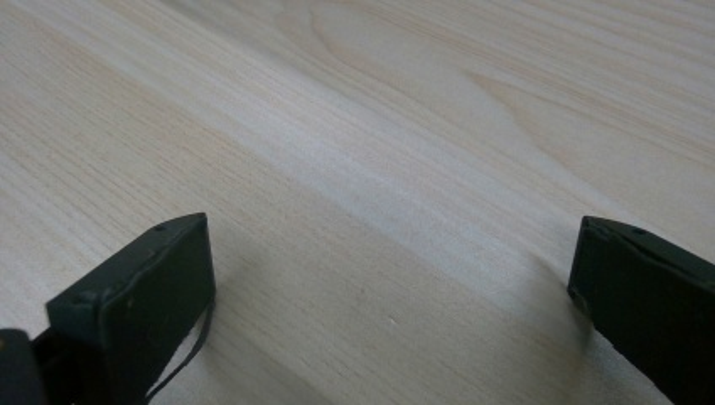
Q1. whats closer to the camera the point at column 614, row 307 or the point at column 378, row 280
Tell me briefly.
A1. the point at column 614, row 307

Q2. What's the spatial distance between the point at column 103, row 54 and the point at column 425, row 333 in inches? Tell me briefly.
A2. 5.9 inches

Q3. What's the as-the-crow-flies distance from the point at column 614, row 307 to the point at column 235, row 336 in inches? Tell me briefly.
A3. Estimated: 3.4 inches.

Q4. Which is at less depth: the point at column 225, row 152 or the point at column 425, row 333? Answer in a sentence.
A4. The point at column 425, row 333 sits closer.

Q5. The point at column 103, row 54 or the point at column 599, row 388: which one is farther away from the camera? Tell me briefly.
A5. The point at column 103, row 54.

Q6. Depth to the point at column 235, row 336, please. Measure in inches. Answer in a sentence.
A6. It's roughly 3.6 inches from the lens.

